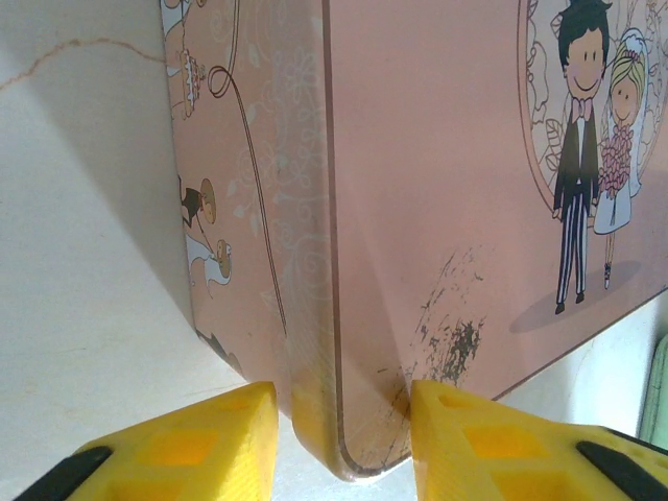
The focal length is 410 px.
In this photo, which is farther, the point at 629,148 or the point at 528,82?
the point at 629,148

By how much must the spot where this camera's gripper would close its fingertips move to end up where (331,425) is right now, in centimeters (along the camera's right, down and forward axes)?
(-0.2, 0.1, -1.1)

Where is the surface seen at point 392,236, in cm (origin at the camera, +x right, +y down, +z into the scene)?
(1.2, -0.3, 8.4)

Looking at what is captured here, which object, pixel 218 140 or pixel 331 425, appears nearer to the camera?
pixel 331 425

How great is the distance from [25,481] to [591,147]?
0.207 m

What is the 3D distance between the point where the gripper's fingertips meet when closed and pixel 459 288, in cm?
3.9

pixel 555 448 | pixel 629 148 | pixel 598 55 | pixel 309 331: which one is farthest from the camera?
pixel 629 148

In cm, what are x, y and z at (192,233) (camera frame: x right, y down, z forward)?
(-4.6, -0.5, 13.3)

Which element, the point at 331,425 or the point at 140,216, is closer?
the point at 331,425

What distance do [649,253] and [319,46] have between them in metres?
0.188

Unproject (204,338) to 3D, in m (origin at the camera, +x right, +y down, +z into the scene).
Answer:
(-0.045, 0.031, 0.141)

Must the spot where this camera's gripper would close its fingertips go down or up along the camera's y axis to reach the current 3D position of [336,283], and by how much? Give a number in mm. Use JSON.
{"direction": "up", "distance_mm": 29}

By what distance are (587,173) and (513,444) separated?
103 millimetres

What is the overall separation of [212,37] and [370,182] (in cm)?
5.9

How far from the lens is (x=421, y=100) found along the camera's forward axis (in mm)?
85

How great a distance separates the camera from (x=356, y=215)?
0.078 meters

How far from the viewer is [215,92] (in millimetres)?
105

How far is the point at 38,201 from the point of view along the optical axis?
0.377 ft

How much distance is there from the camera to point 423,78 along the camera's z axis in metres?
0.084

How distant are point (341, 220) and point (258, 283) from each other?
0.034 m

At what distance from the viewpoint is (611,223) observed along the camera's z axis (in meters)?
0.154

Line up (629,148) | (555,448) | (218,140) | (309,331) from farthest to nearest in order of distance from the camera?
(629,148) → (218,140) → (309,331) → (555,448)

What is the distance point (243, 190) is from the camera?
0.325 feet

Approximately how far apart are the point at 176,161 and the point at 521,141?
0.105 metres

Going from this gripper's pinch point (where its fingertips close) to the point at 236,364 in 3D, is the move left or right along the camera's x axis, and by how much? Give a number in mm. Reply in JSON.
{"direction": "left", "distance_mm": 30}

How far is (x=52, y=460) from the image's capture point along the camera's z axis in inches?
4.97

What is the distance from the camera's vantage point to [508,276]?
11.4 centimetres
